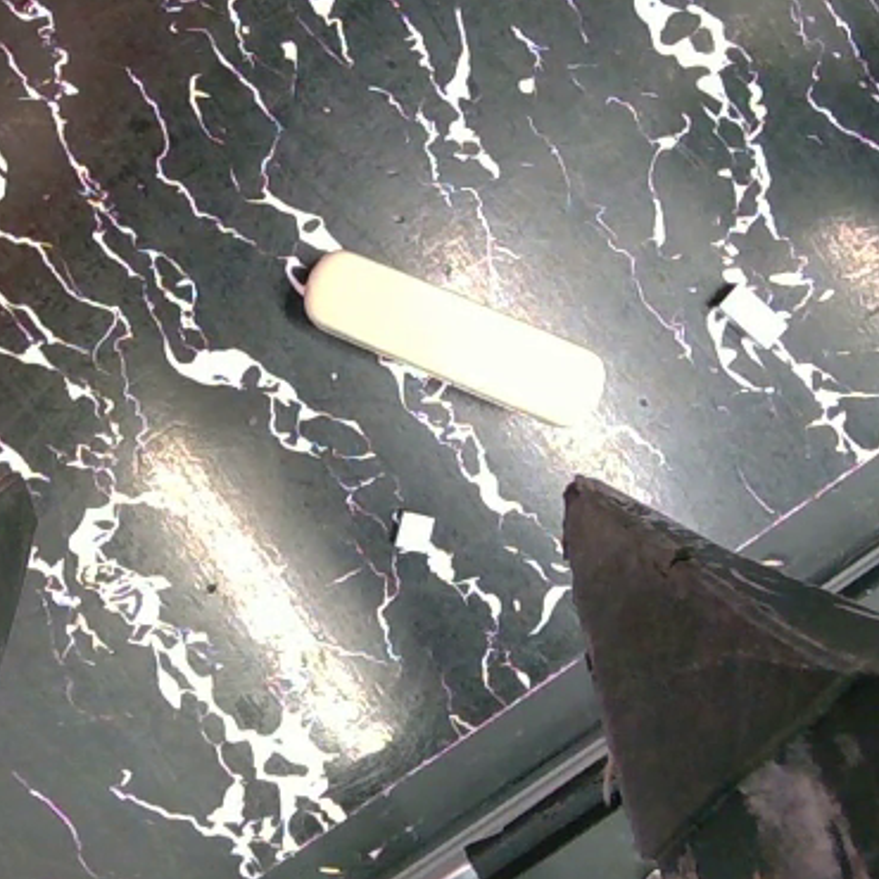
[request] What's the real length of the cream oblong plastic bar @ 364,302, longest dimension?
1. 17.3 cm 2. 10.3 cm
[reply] 2
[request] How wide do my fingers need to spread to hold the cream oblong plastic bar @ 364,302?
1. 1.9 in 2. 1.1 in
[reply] 2
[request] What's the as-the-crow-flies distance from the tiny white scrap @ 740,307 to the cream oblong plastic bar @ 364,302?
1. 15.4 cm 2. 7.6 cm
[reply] 1
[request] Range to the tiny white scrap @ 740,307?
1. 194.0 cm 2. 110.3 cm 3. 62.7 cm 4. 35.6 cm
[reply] 4
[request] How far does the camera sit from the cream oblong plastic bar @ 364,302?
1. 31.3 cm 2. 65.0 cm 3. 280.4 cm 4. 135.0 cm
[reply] 1
